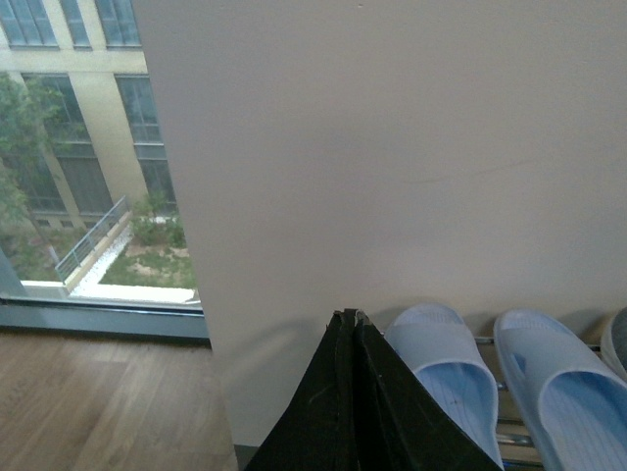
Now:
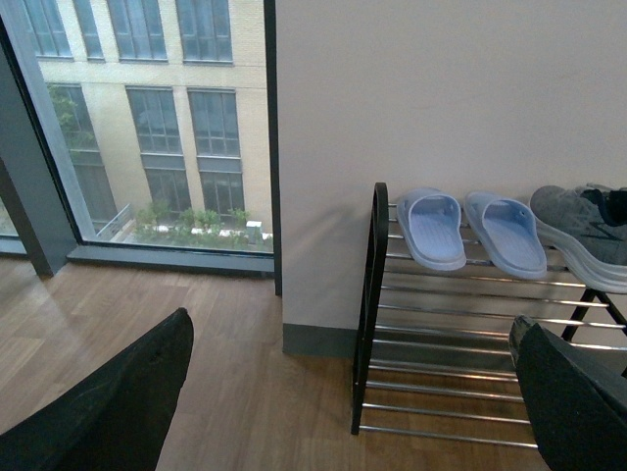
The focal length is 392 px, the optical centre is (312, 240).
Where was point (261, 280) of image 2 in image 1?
hidden
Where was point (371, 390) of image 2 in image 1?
hidden
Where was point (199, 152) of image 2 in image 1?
hidden
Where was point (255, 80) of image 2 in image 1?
hidden
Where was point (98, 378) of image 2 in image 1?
on the gripper
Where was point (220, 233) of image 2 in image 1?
hidden
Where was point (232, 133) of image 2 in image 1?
hidden
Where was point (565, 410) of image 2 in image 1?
on the gripper
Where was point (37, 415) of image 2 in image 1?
on the gripper
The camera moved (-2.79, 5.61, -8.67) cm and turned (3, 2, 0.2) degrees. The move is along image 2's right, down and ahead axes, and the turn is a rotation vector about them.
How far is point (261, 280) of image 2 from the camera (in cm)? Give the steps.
Match in image 1: hidden, so can't triangulate
Estimated depth ≈ 133.4 cm
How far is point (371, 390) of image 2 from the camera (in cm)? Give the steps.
Match in image 1: hidden, so can't triangulate
Estimated depth ≈ 91.8 cm
